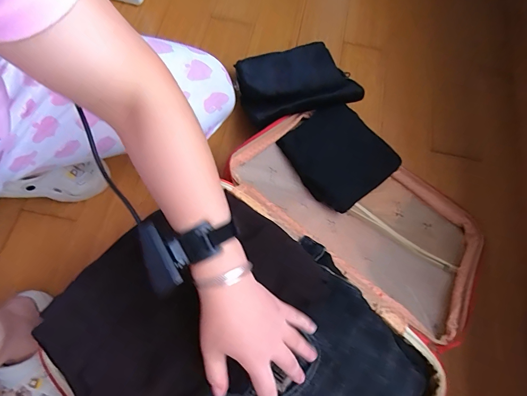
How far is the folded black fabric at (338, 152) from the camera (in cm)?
73.6
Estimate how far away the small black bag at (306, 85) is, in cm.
78.4
